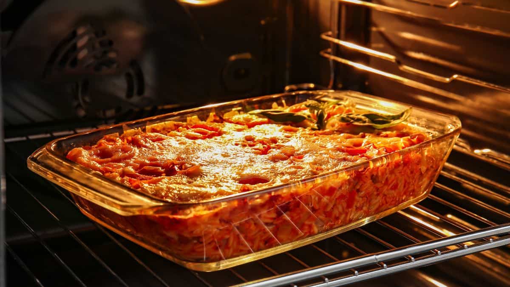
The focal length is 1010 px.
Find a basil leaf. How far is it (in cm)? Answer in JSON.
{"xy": [375, 119], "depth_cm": 94.9}
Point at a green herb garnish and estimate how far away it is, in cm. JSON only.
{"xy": [341, 118], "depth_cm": 95.0}
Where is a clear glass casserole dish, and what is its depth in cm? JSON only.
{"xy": [257, 207], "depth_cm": 79.3}
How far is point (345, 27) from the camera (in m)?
1.06
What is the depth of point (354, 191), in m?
0.85
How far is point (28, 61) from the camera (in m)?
0.98
